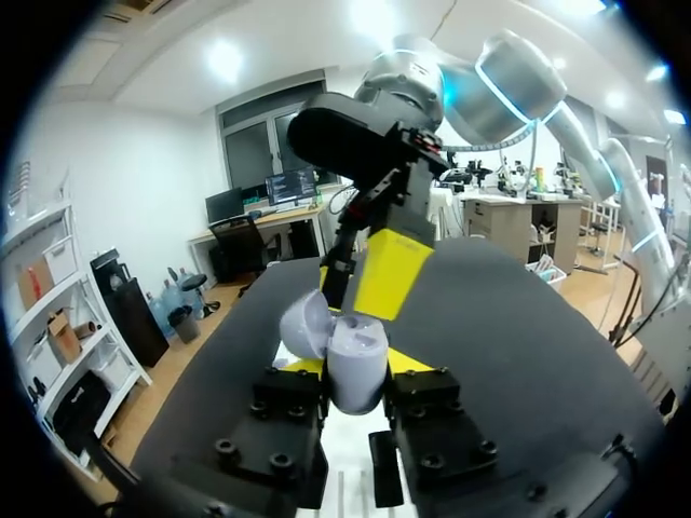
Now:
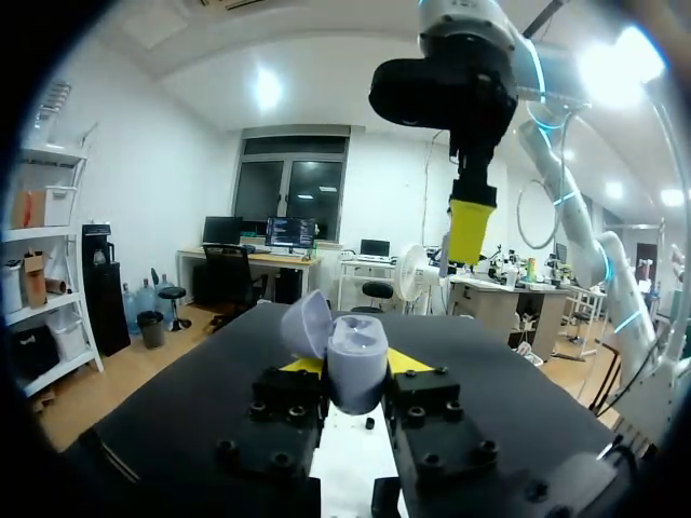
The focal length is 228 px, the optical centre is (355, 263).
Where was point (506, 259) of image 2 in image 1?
[514, 170]
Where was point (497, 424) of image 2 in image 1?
[509, 359]
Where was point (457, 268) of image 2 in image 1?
[464, 185]
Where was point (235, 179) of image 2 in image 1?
[223, 154]
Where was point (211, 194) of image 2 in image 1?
[203, 175]
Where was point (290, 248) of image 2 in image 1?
[295, 201]
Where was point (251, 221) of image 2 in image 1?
[250, 188]
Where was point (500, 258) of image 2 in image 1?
[507, 170]
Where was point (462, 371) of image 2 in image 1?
[473, 299]
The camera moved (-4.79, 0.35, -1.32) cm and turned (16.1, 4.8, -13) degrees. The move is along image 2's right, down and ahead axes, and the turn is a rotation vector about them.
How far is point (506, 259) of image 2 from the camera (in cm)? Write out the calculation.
Match in image 1: (514, 170)
Lens distortion: too large to triangulate
Depth by eye ≈ 215.8 cm
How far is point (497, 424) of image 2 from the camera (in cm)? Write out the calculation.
Match in image 1: (509, 359)
Lens distortion: too large to triangulate
Depth by eye ≈ 19.7 cm
